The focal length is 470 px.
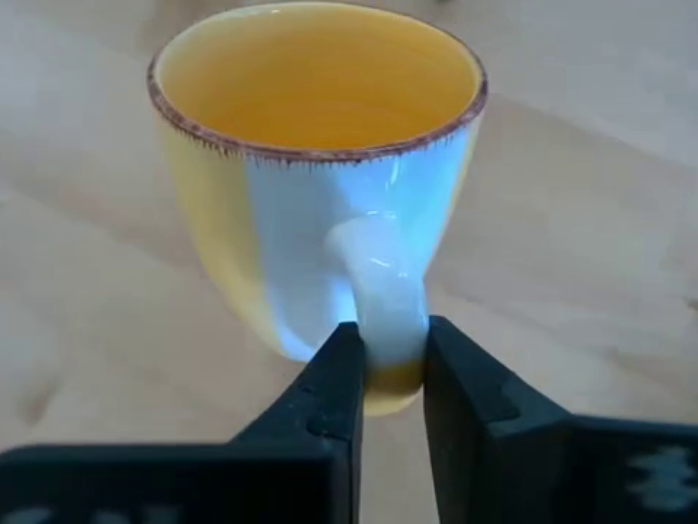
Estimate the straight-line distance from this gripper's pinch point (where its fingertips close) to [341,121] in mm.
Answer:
74

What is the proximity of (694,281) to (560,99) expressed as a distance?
0.099 meters

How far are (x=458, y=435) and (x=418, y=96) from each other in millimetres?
99

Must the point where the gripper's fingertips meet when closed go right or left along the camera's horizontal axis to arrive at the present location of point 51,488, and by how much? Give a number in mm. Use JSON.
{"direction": "left", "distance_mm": 30}

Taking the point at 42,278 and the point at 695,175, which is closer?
the point at 695,175

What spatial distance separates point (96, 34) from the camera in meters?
0.260

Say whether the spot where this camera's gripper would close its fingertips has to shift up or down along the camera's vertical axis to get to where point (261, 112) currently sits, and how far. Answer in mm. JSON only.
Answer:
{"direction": "up", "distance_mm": 63}

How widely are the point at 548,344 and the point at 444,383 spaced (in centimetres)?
14.7

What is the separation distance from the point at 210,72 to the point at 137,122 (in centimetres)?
13.9

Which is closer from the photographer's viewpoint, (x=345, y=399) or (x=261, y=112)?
(x=345, y=399)

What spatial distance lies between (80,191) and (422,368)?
0.228 metres

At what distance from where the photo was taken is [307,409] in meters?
0.064

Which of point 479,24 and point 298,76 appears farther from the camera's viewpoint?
point 479,24

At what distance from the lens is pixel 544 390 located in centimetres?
20.0

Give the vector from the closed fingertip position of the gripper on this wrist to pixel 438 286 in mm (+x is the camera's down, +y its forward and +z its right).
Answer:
(-7, 103, 32)

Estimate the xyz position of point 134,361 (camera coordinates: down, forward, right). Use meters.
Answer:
(0.048, 0.223, -0.103)

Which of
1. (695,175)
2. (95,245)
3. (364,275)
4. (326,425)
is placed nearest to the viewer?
(326,425)

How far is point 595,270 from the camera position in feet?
0.676

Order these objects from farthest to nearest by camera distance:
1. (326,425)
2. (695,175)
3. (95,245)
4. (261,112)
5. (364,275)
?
(95,245), (695,175), (261,112), (364,275), (326,425)

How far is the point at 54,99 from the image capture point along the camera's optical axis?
0.255 metres

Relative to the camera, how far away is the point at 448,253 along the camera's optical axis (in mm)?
215

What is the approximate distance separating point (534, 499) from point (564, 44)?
235 mm

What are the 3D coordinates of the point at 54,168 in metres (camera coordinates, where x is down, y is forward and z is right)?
(-0.050, 0.247, -0.158)

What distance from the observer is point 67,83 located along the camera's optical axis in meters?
0.256

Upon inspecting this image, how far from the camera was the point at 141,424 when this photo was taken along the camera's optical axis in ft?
0.712

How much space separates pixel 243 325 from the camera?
8.69 inches

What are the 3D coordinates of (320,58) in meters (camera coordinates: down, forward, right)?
(-0.061, 0.142, -0.009)
